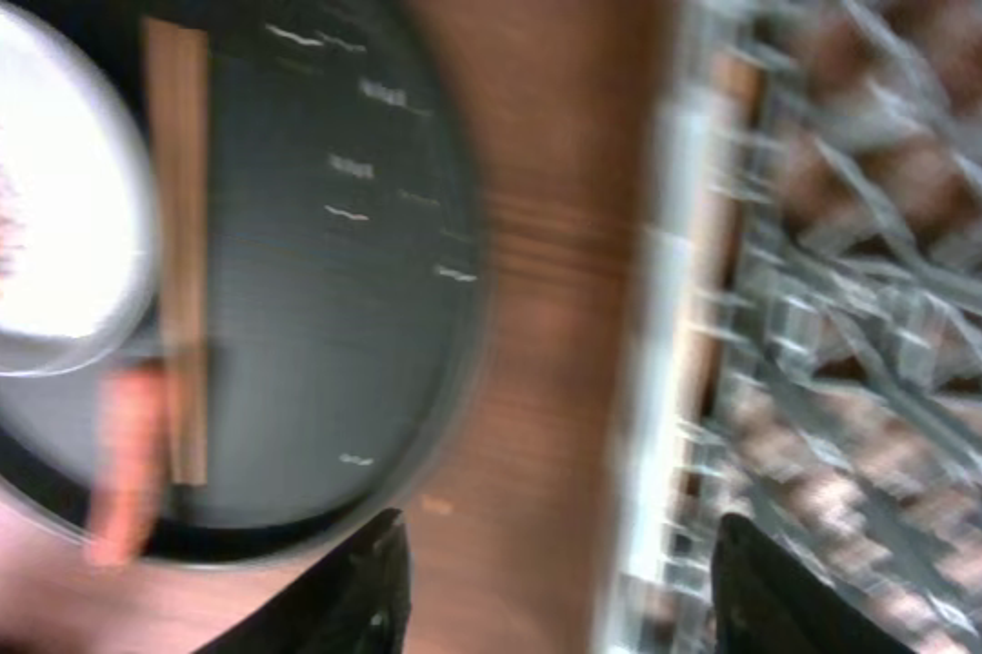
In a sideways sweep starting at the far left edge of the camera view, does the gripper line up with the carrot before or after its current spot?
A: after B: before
B

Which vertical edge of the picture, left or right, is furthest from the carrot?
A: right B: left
A

